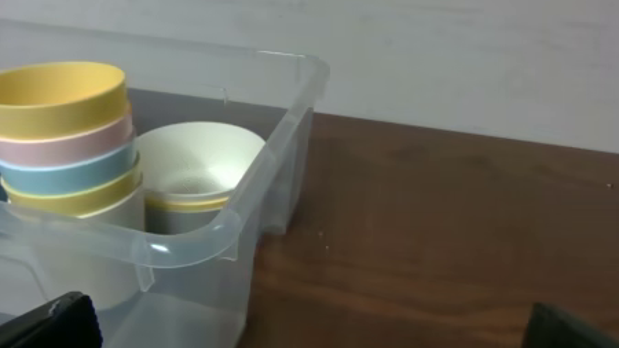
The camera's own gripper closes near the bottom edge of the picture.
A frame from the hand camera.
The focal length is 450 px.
What is the projected distance from the fingertips to the yellow cup seen at (x=62, y=105) along the approach direction? No need to be exact.
Around 134 millimetres to go.

In the gripper's camera frame: up or down to point at the yellow cup seen at (x=62, y=105)?
Nudge it up.

Determine the left-right offset of the yellow cup seen at (x=62, y=105) from the fingertips. No need to be exact.
About 116 millimetres to the left, I think.

Is the blue bowl seen at (x=50, y=180) positioned to the left or right of the gripper in this frame?
Going by the photo, left.

how far in front of the tool tip is the blue bowl seen at (x=50, y=180), along the approach
No need to be exact.
That'd be 133 millimetres.

